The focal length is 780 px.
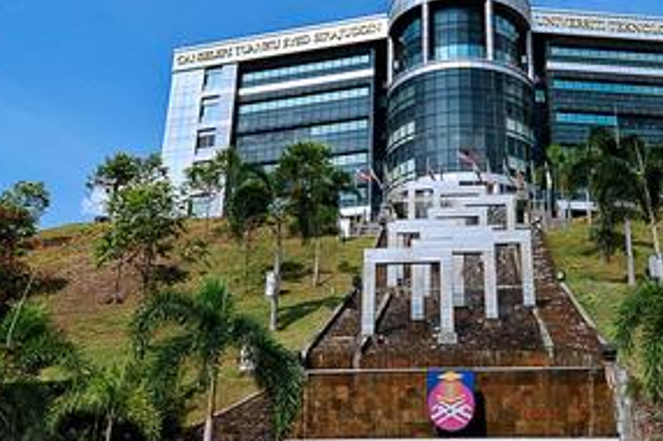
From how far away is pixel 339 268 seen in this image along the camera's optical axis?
180ft

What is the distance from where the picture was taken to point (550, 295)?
39.0 meters

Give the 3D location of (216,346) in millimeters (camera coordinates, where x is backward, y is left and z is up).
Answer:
(-23162, 3155, -3557)

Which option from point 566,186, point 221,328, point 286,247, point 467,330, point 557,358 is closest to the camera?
point 221,328

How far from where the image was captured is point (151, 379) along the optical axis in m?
23.3

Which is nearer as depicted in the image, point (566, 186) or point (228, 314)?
point (228, 314)

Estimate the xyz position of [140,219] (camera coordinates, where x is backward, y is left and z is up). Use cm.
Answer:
(-5050, 1161, 17)

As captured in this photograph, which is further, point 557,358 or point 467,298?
point 467,298

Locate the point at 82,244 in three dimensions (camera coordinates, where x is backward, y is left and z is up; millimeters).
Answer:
(-69722, 20676, -1898)

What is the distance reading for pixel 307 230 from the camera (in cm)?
4773

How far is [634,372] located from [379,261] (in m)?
12.0

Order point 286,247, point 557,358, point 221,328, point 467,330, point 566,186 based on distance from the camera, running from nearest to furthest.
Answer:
point 221,328
point 557,358
point 467,330
point 566,186
point 286,247

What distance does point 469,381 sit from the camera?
2738cm

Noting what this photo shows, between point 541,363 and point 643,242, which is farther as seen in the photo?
point 643,242

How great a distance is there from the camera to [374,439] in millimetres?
26662

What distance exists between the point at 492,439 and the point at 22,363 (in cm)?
1428

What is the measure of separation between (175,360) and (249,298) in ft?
83.9

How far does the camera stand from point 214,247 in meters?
65.1

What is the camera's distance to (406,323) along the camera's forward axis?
1427 inches

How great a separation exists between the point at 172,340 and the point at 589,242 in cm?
3979

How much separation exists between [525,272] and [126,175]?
44997 millimetres

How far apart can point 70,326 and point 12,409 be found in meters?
26.5

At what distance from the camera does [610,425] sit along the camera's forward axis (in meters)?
26.6
